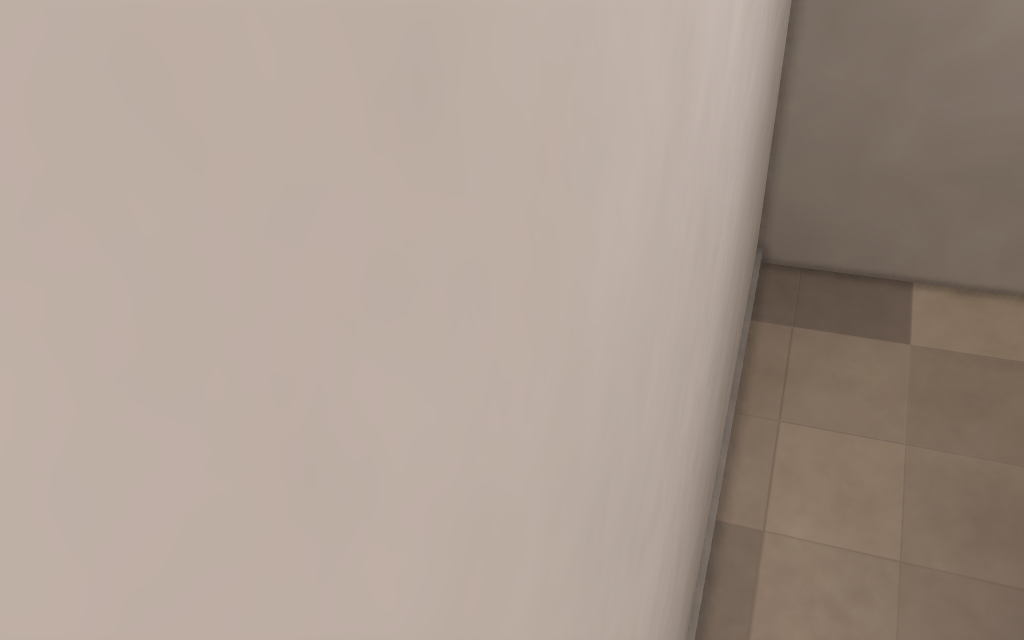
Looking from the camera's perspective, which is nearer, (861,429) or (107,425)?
(107,425)

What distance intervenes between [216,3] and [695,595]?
2.195 meters

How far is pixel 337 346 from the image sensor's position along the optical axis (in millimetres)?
111

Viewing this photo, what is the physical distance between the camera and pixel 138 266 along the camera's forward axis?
0.074 meters

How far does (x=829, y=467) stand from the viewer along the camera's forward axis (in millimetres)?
2305

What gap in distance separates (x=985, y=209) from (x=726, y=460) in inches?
40.49

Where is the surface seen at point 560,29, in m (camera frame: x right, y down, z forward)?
(0.011, -0.067, 0.186)

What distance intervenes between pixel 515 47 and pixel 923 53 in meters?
2.160

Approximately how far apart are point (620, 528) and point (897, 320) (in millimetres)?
2416

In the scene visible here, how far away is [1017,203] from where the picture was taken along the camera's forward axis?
224.9 cm

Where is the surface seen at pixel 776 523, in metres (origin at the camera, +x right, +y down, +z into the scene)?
(0.735, 0.566, 2.236)

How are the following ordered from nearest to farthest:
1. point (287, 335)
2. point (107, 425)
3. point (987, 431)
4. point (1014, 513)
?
point (107, 425)
point (287, 335)
point (1014, 513)
point (987, 431)

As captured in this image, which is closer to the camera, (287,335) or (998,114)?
(287,335)

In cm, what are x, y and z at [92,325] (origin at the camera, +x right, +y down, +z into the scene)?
(-3.6, 0.0, 7.0)

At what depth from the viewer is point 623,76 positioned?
26.0 cm

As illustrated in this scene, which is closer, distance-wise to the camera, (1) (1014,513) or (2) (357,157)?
(2) (357,157)

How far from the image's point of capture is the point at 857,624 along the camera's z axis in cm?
205.5

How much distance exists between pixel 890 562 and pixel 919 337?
744mm

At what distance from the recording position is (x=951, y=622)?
2.024 meters

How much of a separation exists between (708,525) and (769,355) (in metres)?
0.641

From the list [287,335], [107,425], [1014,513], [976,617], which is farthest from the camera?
[1014,513]

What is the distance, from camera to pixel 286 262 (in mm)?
96

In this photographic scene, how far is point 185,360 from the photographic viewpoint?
0.268ft
